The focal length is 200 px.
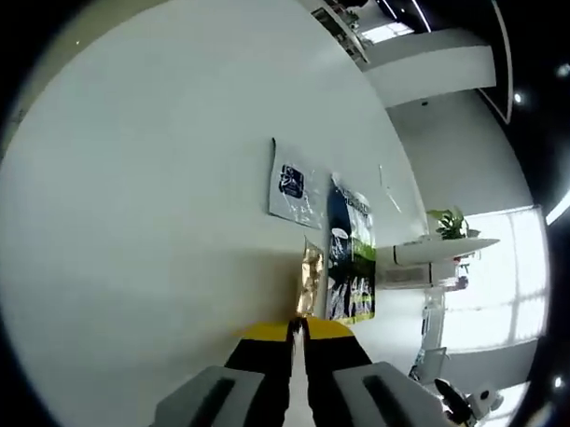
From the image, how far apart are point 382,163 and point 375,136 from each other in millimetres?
74

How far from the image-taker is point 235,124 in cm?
12.6

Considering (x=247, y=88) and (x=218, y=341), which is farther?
(x=247, y=88)

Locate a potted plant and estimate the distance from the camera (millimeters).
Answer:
(451,221), 821 millimeters

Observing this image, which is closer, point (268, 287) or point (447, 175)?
point (268, 287)

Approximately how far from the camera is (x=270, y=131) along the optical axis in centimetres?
15.0

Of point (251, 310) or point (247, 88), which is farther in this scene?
point (247, 88)

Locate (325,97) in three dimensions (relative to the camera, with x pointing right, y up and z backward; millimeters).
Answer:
(56, 171, -249)

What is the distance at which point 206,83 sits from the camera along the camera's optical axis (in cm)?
11.2

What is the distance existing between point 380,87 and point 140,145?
2.761 metres

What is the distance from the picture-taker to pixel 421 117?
7.676ft

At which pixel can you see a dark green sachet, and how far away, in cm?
(351,254), 19.4 cm

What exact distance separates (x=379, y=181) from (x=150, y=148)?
0.369 meters

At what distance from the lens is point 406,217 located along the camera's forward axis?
20.71 inches

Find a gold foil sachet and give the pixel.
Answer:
(312, 280)

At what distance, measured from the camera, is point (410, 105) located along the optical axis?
2503mm

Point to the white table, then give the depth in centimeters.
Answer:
(129, 226), 7.0 centimeters

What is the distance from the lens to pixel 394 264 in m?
0.221

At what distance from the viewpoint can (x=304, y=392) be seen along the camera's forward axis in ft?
0.381

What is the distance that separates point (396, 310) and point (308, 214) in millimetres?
335

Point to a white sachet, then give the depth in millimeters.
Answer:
(289, 184), 154 millimeters

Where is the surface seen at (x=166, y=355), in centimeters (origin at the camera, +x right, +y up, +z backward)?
(-6.0, -6.7, -6.4)
